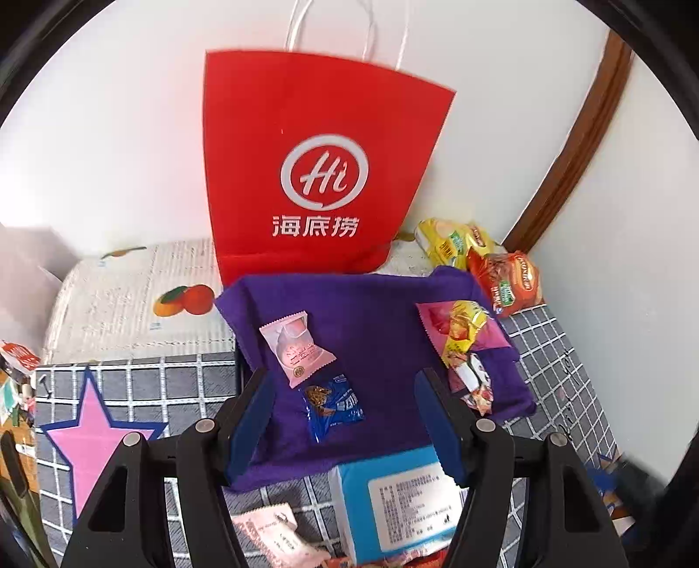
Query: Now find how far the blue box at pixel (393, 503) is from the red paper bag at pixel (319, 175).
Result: Best guess: 28.3 centimetres.
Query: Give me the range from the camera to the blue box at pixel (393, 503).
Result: Roughly 15.7 centimetres.
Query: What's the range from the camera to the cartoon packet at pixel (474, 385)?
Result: It's roughly 23.5 centimetres from the lens.
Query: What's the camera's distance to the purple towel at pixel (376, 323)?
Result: Maybe 32.3 centimetres.
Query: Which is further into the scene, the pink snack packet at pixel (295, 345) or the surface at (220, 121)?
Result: I'd go with the pink snack packet at pixel (295, 345).
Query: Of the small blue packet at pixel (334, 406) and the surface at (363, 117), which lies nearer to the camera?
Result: The surface at (363, 117), I think.
